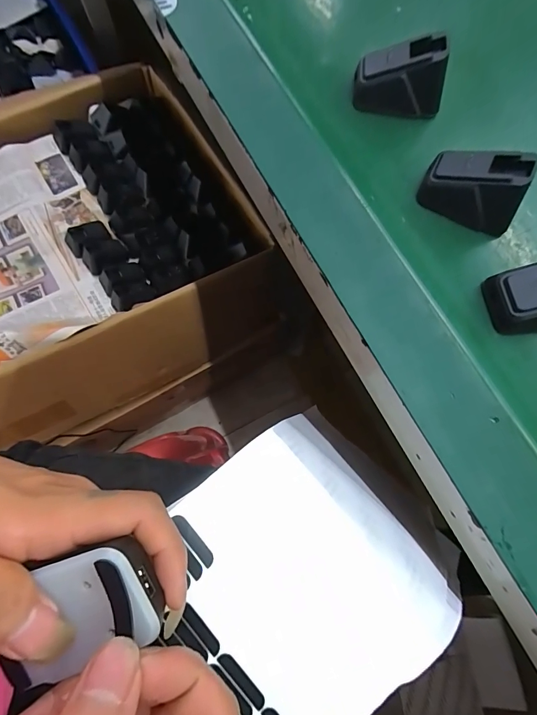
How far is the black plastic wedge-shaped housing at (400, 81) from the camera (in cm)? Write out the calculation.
Edge pixels: (354, 75), (445, 75)
Real size ≈ 7.0 cm
Size in pixels = 445 − 354 = 91 px
Focal length ≈ 370 px
Distance from the camera = focal length × real size ÷ size in pixels = 370 × 7.0 ÷ 91 = 28.5 cm
